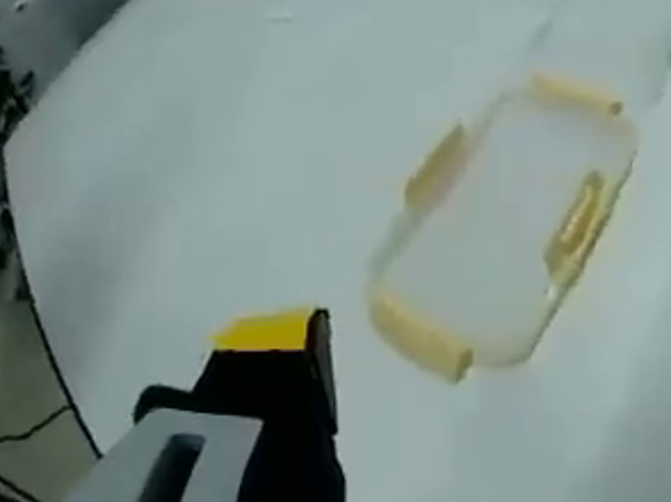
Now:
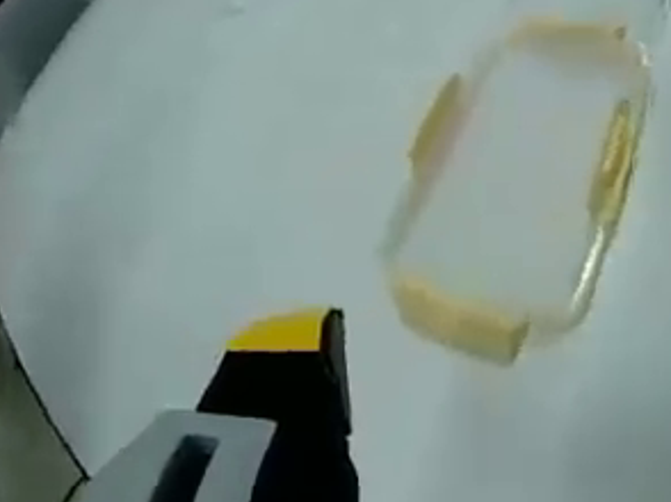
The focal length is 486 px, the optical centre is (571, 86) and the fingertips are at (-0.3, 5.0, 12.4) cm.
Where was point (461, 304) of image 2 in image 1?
[424, 326]
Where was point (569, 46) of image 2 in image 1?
[571, 108]
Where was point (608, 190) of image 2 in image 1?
[566, 255]
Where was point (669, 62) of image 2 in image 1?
[659, 138]
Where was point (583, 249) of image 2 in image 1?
[538, 299]
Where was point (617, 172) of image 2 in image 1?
[579, 239]
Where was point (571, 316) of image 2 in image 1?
[516, 353]
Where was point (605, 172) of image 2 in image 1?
[564, 240]
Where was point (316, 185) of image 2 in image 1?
[325, 199]
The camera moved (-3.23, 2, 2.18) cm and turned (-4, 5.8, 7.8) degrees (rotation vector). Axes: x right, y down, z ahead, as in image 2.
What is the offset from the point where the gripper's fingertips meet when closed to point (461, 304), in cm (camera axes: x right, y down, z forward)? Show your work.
In image 1: (424, 326)
Lens distortion: too large to triangulate
Depth ~ 21.0 cm
Right of the camera ~ -5.2 cm
Down from the camera ~ 10.4 cm
Offset = (right, down, depth) - fingertips = (-5.2, 10.4, 21.0) - (-0.3, 5.0, 12.4) = (-4.9, 5.4, 8.6) cm
Between the fingers? no
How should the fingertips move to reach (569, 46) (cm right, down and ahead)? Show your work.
In image 1: (571, 108)
Lens distortion: small
Corrected for the turn = (571, 108) rotated by (4, -5.8, -7.8) degrees = (522, 77)
Parallax in x = 522 - 569 = -47 px
Pixels from centre = 522 - 571 = -49 px
Depth = (focal length * move right - pixels from centre * move ahead) / parallax = (486 * (-3.23) - (-49) * 2.18) / (-47) = (-1569.78 - (-106.82)) / (-47) = -1462.96 / (-47) = 31.1 cm
Right of the camera = (x - centre x) * depth / focal length = (569 - 571) * 31.1 / 486 = -0.1 cm
Down from the camera = (y - centre y) * depth / focal length = (46 - 86) * 31.1 / 486 = -2.6 cm
Offset = (right, down, depth) - fingertips = (-0.1, -2.6, 31.1) - (-0.3, 5.0, 12.4) = (0.2, -7.6, 18.7) cm
Between the fingers? no
